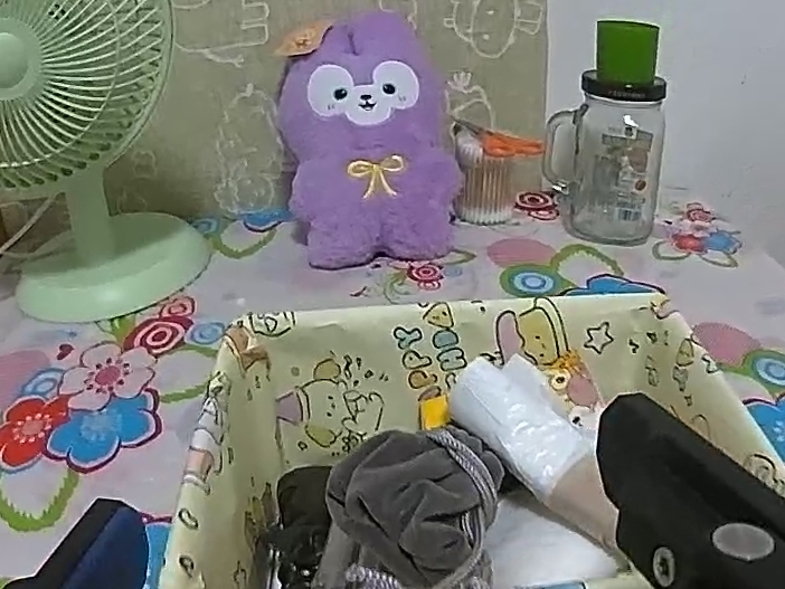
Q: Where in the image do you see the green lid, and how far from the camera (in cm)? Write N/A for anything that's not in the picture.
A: x=626, y=51, 50.1 centimeters
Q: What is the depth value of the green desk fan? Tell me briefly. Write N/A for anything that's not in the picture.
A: Close to 35.2 centimeters.
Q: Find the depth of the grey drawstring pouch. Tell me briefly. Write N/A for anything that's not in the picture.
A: About 20.6 centimeters.
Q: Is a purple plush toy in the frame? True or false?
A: True
